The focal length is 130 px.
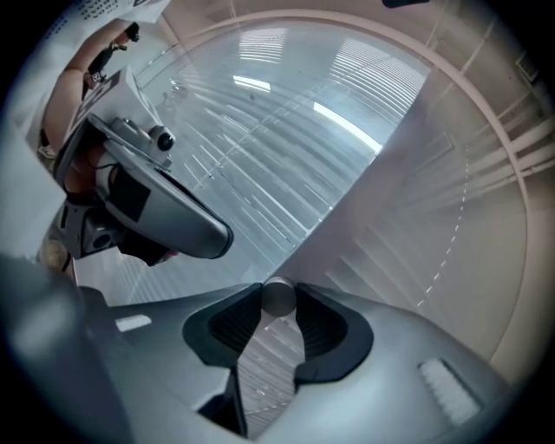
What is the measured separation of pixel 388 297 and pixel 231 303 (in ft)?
0.584

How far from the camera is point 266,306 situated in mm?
103

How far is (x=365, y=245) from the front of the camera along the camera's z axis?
0.132m

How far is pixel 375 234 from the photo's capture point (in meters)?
0.132

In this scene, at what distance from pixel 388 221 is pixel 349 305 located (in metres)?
0.127

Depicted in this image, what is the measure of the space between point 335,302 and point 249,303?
2.30 inches

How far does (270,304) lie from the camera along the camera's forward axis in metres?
0.103

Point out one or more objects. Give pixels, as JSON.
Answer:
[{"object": "bead cord", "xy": [453, 238]}]

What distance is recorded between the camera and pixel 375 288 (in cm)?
12.2

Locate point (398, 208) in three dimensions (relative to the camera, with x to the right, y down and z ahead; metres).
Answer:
(0.153, -0.013, 0.132)

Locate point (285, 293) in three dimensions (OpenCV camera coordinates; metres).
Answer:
(0.006, 0.064, 0.103)

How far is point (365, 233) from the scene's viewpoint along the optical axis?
132 millimetres

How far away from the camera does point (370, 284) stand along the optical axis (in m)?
0.124

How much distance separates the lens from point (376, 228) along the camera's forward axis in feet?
0.433
